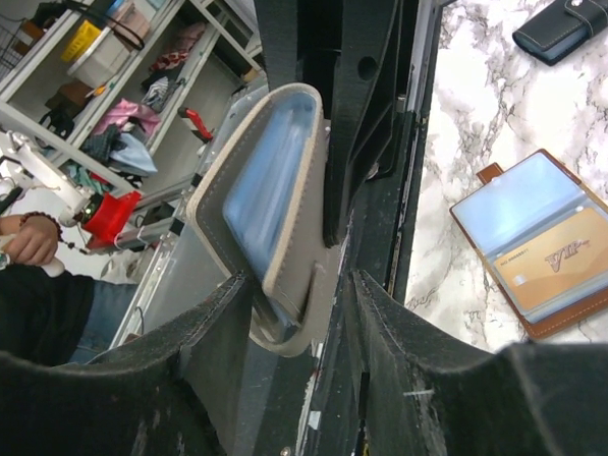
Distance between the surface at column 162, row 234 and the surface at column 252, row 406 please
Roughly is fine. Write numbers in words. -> forty-nine centimetres
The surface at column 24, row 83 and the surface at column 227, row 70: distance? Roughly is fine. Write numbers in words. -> one hundred twenty-seven centimetres
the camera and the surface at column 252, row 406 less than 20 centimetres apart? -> no
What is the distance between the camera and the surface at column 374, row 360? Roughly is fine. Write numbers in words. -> nine centimetres
